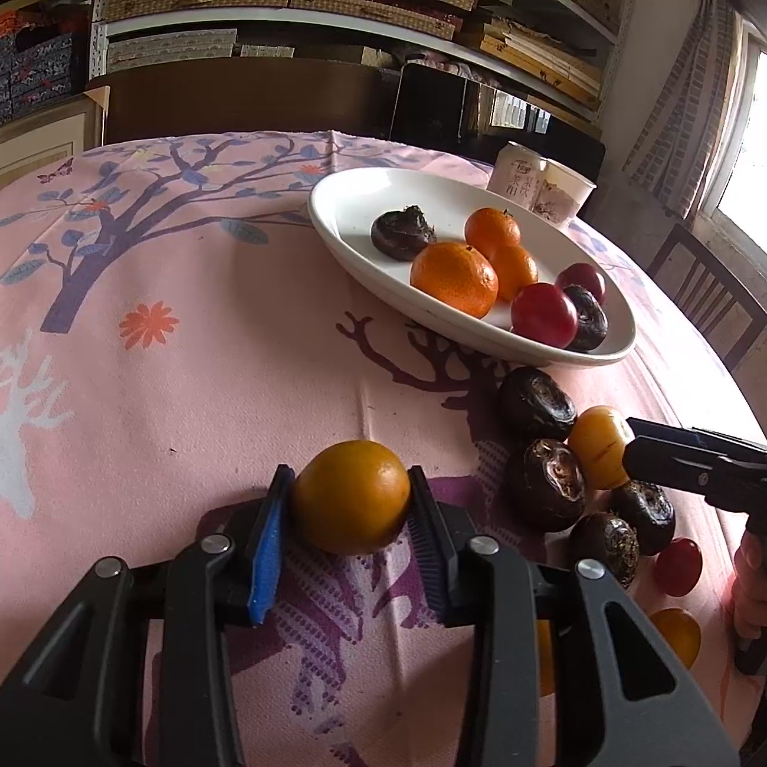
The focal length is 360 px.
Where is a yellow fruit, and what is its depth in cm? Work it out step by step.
Pixel: (351, 494)
Edge pixels: (294, 485), (406, 508)
Size in pixels = √((406 − 294)² + (508 − 485)²) = 114 px
Physical size ≈ 3.3 cm
Depth = focal length × physical size ÷ size in pixels = 360 × 3.3 ÷ 114 = 10.4 cm
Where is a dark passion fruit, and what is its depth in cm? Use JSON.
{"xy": [544, 475], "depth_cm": 12.5}
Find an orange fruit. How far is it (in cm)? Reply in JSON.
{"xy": [452, 272], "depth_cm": 16.2}
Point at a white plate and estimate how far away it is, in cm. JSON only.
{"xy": [347, 200], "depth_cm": 25.0}
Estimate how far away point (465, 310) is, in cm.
16.8
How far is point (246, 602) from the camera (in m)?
0.06
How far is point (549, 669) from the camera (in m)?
0.07
